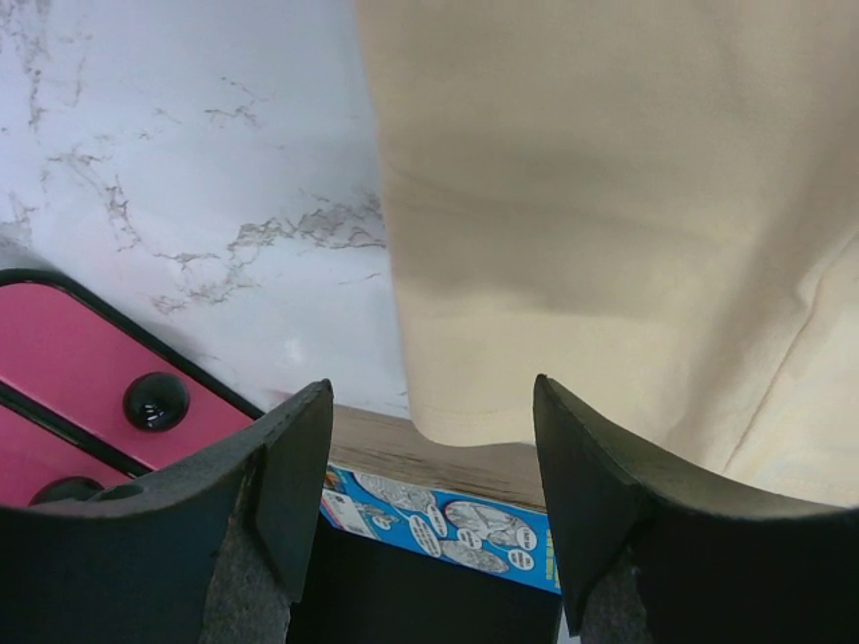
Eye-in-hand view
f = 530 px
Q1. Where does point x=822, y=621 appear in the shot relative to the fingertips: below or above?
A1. below

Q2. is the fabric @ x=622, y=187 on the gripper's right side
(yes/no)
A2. yes

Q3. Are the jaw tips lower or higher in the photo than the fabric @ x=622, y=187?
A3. lower

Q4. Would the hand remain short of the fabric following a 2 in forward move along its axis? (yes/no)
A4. no

